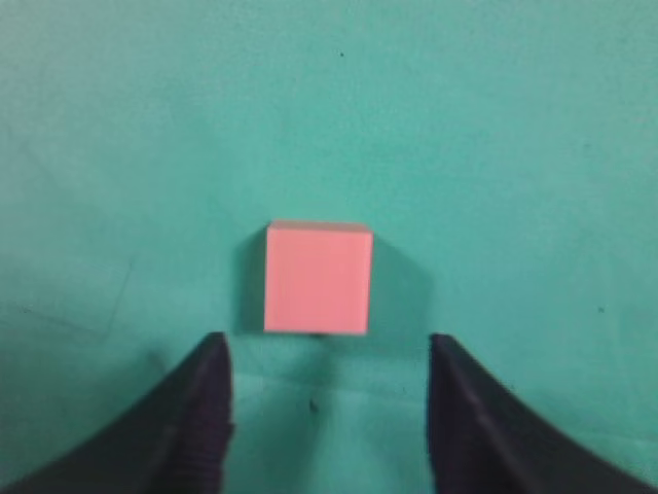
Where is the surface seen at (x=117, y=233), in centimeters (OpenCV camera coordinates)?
(-7.9, 0.2, 18.8)

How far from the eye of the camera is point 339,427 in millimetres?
202

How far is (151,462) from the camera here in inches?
2.66

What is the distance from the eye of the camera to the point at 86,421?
7.78 inches

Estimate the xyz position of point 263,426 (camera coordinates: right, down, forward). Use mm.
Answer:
(-27, 78, 201)

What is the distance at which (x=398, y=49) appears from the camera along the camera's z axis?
18.3 cm

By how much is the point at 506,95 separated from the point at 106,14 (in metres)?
0.14

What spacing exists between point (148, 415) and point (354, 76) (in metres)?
0.14

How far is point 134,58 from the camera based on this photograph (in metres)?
0.18

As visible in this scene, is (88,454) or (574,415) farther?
(574,415)

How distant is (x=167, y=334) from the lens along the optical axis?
0.19m

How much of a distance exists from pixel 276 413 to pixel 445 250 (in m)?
0.09

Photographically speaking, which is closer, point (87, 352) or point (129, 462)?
point (129, 462)

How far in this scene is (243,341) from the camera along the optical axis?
0.643 ft

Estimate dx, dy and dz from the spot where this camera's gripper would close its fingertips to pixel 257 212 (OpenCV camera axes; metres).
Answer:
(-0.027, -0.031, 0.068)

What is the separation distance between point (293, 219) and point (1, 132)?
0.11 meters

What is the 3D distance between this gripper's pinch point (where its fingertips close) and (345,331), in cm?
4.3

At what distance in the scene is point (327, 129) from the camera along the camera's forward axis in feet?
0.61

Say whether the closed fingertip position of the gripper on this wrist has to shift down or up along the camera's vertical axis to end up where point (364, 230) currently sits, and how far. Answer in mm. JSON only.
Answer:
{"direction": "up", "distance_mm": 25}

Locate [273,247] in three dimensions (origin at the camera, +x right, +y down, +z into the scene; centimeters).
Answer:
(-1.8, 0.6, 16.0)

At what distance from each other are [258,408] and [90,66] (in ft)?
0.46

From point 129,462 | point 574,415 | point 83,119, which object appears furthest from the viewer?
point 574,415

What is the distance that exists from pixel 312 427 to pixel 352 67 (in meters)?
0.14

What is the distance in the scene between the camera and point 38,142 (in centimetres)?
18.2

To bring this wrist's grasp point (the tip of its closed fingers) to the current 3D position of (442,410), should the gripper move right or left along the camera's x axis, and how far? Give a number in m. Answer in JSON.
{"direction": "right", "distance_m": 0.023}

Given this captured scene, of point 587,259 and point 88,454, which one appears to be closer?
point 88,454

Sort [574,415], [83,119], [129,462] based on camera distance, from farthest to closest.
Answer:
[574,415], [83,119], [129,462]
